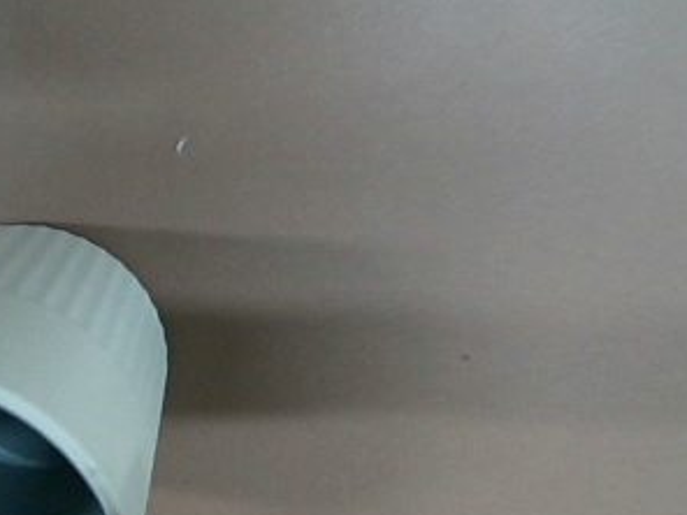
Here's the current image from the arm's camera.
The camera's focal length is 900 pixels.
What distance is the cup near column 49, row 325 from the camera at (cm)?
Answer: ~17.8cm.
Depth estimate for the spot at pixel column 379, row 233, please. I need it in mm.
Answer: ~240mm.
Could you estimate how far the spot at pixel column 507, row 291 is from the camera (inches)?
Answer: ~9.8in.
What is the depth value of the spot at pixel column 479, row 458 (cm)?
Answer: ~26.4cm.
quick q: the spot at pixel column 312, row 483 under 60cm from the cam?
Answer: Yes.
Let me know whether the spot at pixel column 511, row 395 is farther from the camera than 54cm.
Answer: No.
